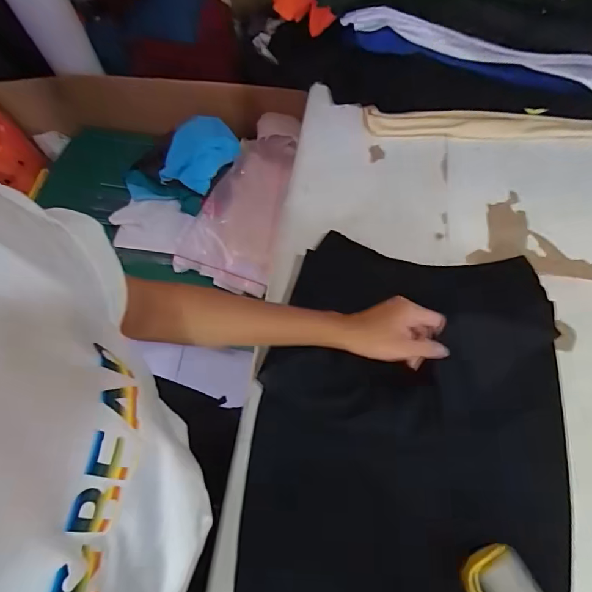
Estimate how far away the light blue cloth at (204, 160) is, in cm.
97.3
